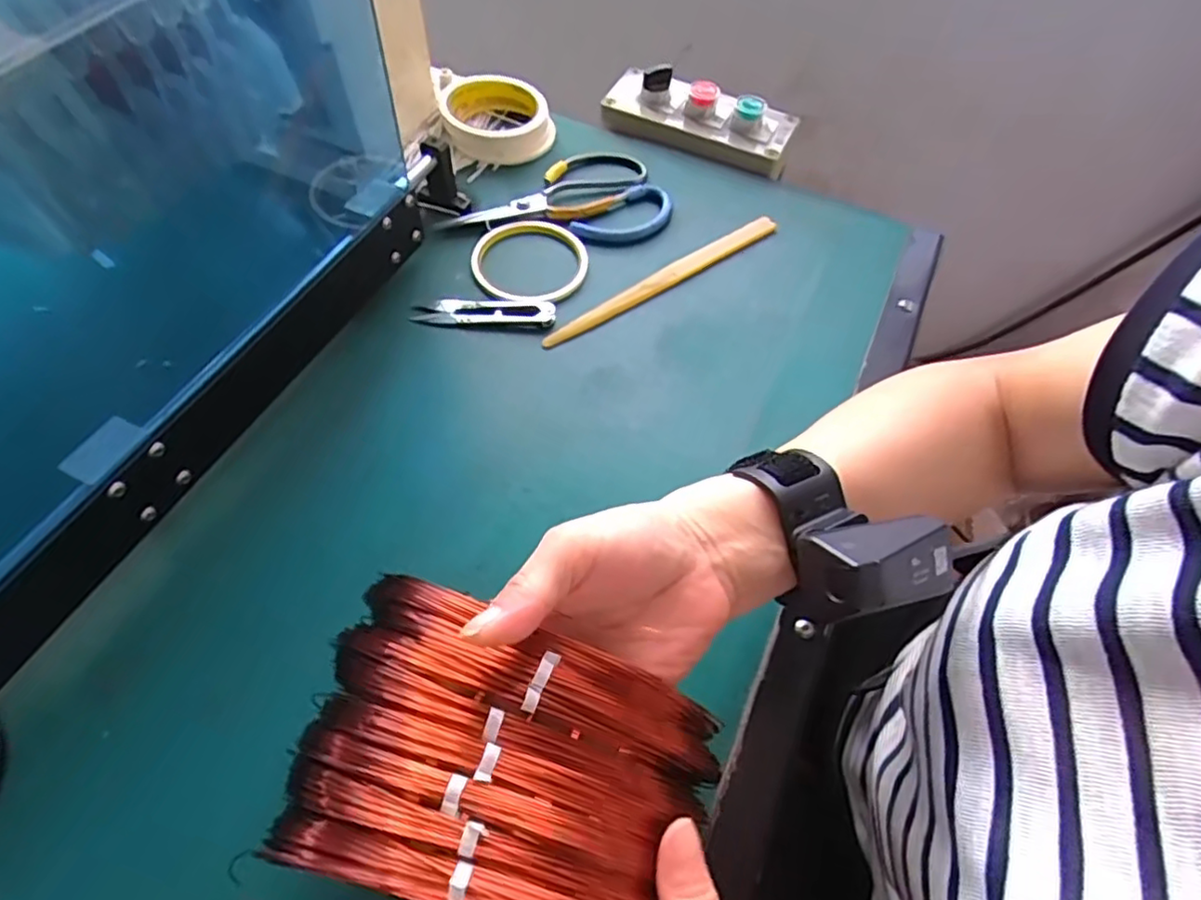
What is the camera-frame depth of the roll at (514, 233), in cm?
50.7
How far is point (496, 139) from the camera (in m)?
0.567
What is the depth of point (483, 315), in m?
0.468
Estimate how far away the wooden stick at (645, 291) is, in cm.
50.1
